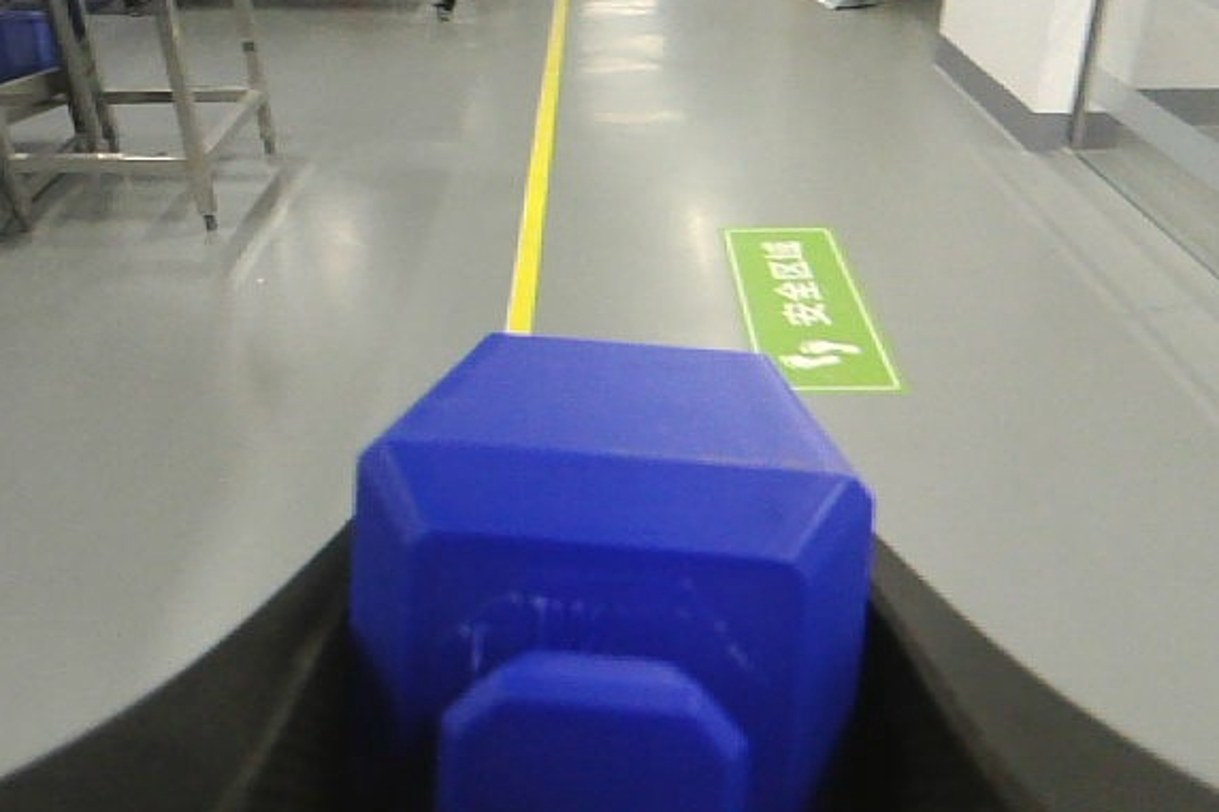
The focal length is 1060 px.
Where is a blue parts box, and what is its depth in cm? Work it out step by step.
Pixel: (576, 497)
Edges: (351, 578), (861, 622)
Apparent size = sqrt((861 - 351)**2 + (622 - 578)**2) = 512 px
Physical size ~ 4.4 cm
Distance from the camera = focal length * physical size / apparent size = 1060 * 4.4 / 512 = 9.1 cm
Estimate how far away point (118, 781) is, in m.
0.07
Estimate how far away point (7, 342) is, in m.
2.21
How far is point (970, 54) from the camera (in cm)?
363.2
